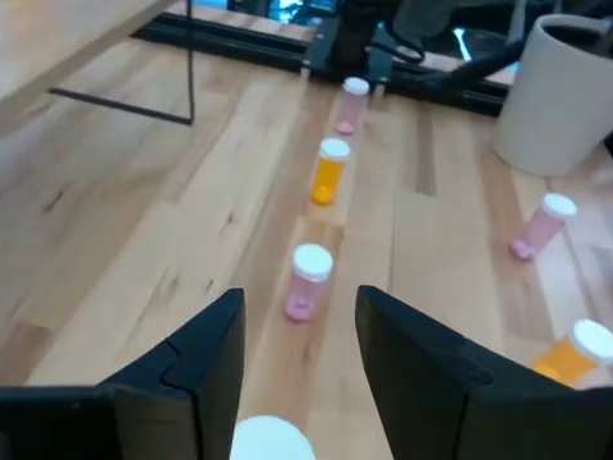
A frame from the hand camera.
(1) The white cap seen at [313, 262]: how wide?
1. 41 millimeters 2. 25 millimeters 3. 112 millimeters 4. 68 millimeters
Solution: 2. 25 millimeters
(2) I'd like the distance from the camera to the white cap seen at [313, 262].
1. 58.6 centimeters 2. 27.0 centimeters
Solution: 2. 27.0 centimeters
